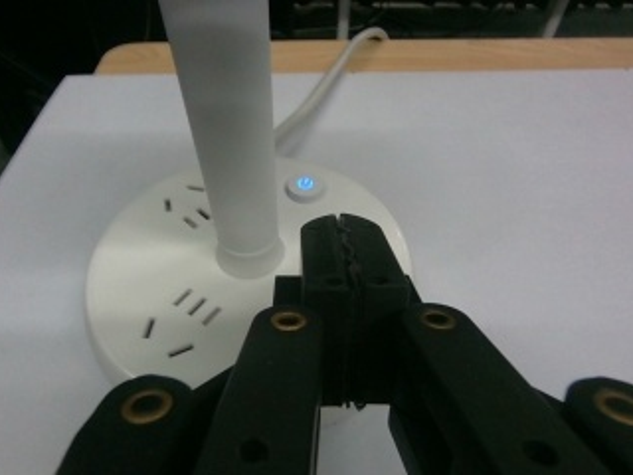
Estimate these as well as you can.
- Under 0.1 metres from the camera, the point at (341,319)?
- Yes.
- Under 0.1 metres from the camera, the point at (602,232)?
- No.
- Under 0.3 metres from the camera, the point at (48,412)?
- Yes.
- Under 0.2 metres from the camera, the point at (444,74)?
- No.
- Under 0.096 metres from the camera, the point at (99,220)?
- No.
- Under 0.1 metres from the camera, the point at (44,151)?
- No.
